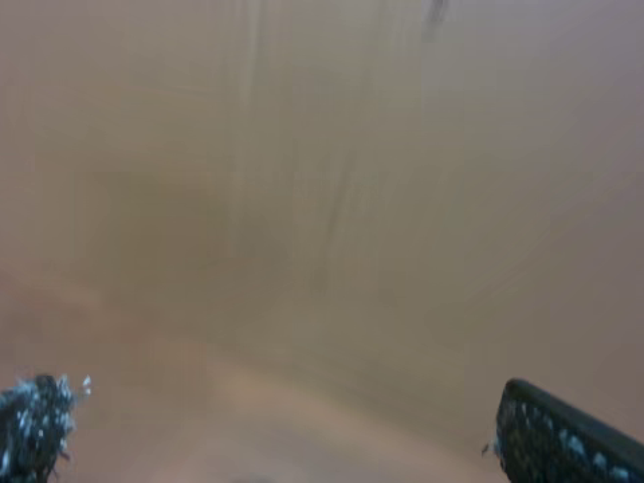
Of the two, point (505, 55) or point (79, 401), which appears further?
point (79, 401)

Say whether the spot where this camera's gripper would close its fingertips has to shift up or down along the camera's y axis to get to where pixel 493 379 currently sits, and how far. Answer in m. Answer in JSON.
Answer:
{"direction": "down", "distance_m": 0.136}

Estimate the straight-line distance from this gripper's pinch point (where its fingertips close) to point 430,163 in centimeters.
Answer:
40.6

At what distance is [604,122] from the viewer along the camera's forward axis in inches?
15.57

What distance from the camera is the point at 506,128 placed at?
42.5cm

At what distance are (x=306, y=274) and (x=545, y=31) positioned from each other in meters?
0.370

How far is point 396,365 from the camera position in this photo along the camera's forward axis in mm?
602

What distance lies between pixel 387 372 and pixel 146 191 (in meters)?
0.431

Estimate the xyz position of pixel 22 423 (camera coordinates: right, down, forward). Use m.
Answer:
(-0.052, 0.032, 0.071)

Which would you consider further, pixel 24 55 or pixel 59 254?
pixel 59 254

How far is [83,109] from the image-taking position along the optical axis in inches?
23.54

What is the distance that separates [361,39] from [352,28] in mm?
14

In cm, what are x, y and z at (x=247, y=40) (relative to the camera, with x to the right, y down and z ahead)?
(-8.3, -22.2, 47.3)

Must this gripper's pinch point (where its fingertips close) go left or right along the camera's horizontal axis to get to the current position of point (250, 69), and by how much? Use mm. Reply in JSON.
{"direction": "left", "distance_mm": 74}

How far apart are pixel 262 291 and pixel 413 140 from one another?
12.04 inches

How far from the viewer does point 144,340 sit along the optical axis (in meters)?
0.678

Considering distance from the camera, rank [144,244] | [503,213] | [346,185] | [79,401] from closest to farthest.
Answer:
1. [503,213]
2. [346,185]
3. [79,401]
4. [144,244]

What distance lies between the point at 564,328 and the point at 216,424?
1.447ft

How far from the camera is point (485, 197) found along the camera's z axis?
1.515 ft

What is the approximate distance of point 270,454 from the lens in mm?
555

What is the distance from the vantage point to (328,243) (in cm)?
55.4

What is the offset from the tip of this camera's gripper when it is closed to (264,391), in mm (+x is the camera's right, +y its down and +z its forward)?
(-77, 186, 542)

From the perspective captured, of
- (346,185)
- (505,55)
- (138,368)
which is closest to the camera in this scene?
(505,55)

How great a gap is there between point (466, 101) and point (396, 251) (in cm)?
18.3

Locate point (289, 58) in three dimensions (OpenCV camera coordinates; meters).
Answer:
(-0.036, -0.198, 0.467)

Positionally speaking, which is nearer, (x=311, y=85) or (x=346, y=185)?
(x=311, y=85)

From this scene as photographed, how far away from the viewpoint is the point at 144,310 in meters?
0.733
